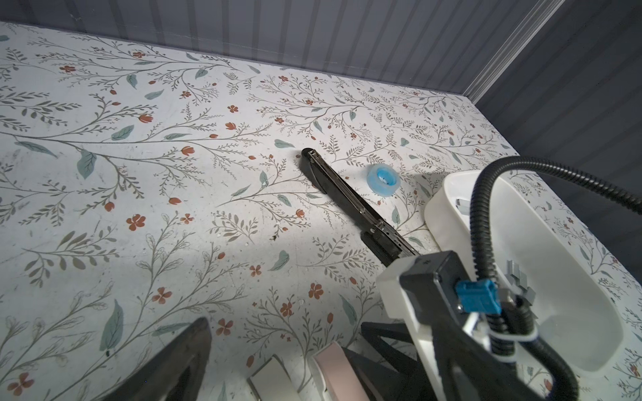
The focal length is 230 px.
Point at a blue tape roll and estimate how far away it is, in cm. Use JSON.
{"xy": [384, 181], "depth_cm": 37.6}
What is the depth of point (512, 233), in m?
0.370
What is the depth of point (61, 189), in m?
0.226
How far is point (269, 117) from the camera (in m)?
0.379
